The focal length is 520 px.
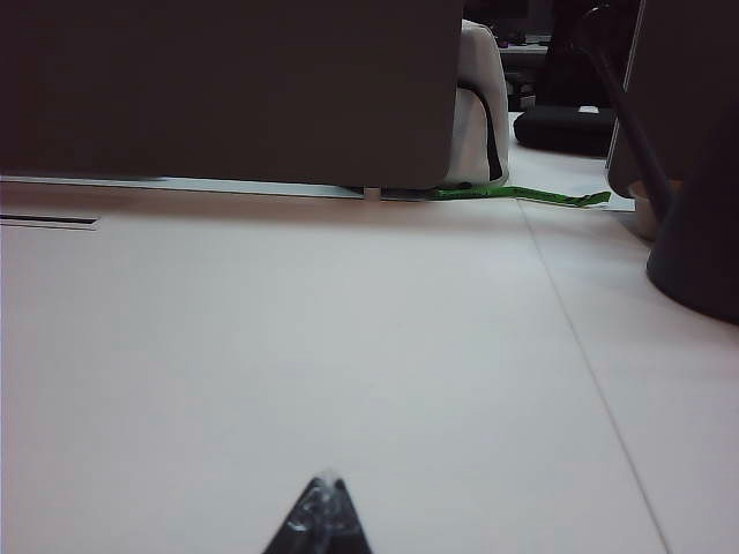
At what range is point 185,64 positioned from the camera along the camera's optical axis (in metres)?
0.660

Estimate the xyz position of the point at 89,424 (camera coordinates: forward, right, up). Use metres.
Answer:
(0.334, -0.181, -0.094)

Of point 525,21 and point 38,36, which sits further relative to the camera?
point 525,21

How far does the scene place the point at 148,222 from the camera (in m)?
0.643

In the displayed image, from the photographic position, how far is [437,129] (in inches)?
26.56

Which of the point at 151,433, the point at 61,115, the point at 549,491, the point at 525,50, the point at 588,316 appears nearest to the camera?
the point at 549,491

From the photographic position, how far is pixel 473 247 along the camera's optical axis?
1.944ft

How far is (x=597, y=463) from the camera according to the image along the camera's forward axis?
12.30 inches

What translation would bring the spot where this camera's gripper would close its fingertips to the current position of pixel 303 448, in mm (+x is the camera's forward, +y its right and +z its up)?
(222, -35, -67)

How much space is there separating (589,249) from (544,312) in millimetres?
169

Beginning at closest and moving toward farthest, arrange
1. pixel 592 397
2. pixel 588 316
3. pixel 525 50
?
pixel 592 397, pixel 588 316, pixel 525 50

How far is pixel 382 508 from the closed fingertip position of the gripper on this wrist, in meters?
0.205

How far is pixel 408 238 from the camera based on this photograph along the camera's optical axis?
0.613 metres

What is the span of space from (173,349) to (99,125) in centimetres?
44.9

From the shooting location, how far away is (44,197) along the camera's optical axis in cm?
71.5

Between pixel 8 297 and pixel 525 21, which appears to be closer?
pixel 8 297

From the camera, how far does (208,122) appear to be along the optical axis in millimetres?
693

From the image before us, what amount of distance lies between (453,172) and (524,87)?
3042mm

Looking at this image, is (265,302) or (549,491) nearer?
(549,491)

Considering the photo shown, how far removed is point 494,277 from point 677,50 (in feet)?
1.141

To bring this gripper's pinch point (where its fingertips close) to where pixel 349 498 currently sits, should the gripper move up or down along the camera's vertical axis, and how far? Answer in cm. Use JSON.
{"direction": "down", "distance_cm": 8.4}

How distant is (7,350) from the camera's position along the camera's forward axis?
0.404m

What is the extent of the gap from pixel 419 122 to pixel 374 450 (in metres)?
0.469

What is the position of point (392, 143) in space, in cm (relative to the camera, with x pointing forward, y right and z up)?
(68.7, 2.1, 17.2)

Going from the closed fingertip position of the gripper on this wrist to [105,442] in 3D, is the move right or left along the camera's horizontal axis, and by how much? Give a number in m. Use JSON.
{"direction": "left", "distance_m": 0.155}

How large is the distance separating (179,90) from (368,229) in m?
0.306

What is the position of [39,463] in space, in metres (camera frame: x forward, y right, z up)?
(0.304, -0.194, -0.109)
